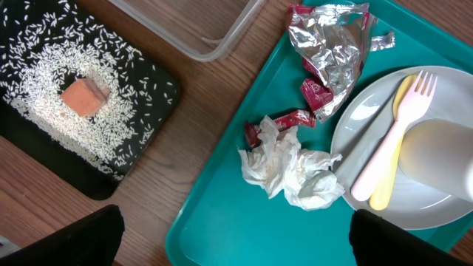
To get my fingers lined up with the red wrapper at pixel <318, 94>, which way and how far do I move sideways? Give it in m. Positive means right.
+0.084
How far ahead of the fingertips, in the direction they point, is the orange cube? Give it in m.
0.202
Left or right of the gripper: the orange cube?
left
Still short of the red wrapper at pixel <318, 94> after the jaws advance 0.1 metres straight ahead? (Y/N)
Y.
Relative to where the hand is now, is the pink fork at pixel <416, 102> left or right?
right
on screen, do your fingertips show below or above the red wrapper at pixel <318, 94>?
Below.
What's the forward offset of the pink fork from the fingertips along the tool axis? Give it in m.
0.169
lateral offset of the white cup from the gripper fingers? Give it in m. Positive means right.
+0.192
